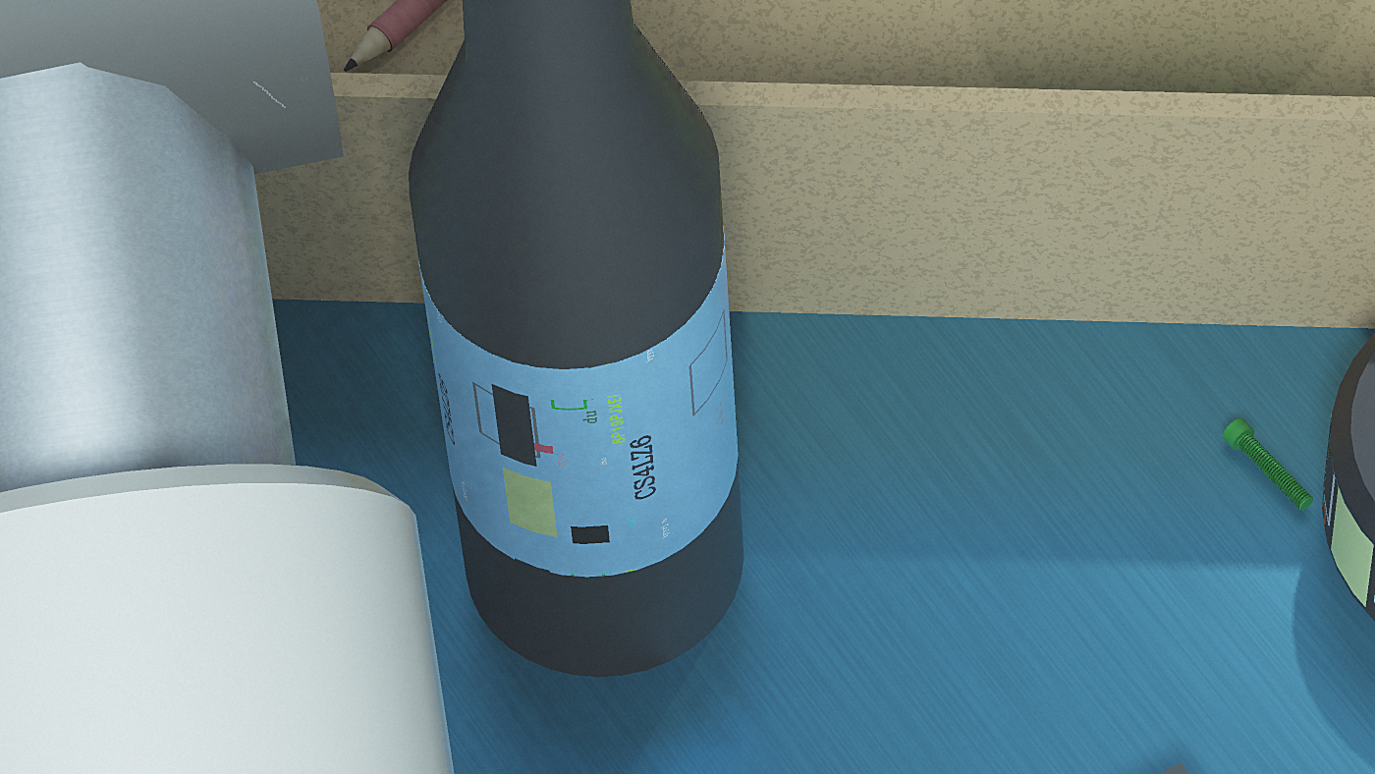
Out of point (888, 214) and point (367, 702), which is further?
point (888, 214)

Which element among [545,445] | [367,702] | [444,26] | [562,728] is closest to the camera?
[367,702]

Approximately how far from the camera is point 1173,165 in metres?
1.058

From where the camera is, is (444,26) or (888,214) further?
(444,26)

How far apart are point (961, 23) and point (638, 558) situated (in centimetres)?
18.8

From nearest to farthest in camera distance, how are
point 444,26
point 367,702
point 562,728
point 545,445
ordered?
1. point 367,702
2. point 545,445
3. point 562,728
4. point 444,26

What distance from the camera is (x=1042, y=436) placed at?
3.576 ft

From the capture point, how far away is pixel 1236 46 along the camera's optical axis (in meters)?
1.144

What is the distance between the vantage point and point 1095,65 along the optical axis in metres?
1.143

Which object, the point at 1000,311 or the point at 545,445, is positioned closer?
the point at 545,445

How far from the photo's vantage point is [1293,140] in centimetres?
104.8

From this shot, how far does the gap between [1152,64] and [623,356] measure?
0.224 m

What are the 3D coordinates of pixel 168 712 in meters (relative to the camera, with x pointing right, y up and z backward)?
(-0.056, -0.035, -0.546)

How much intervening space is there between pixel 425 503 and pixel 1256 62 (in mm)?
218

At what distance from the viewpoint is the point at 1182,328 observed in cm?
110.5

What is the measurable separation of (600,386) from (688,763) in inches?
4.38

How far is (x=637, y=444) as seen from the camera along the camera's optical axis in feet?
3.253

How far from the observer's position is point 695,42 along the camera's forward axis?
1152mm

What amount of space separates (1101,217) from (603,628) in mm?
140

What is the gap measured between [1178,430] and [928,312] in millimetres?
62

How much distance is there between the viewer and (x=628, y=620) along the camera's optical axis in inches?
41.07

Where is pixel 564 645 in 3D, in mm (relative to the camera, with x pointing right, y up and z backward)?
(-26, -54, -1052)

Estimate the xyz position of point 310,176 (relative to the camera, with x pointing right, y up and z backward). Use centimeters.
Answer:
(-8.1, 4.5, -108.0)
